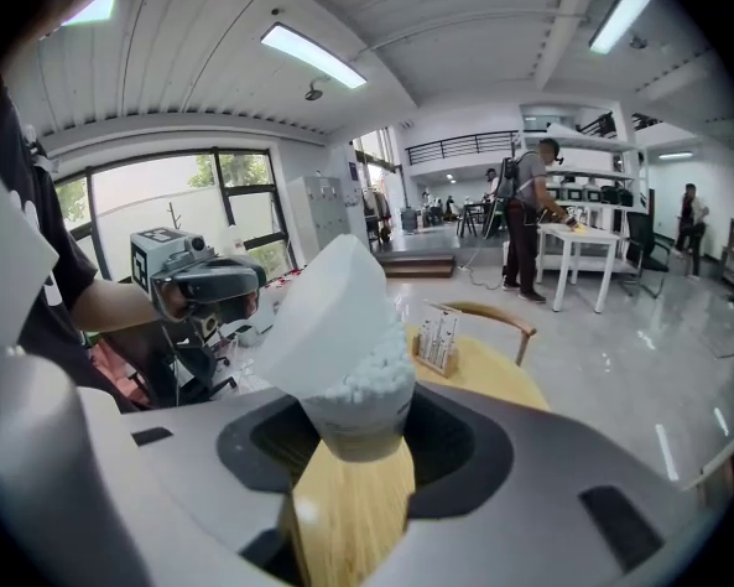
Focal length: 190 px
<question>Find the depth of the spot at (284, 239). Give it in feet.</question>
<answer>10.1</answer>
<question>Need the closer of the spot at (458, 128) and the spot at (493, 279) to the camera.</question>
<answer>spot at (493, 279)</answer>
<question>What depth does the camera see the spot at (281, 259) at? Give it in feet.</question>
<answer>10.3</answer>
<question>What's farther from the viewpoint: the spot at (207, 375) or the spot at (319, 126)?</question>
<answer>spot at (319, 126)</answer>
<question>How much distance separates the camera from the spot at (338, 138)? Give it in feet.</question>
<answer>10.0</answer>
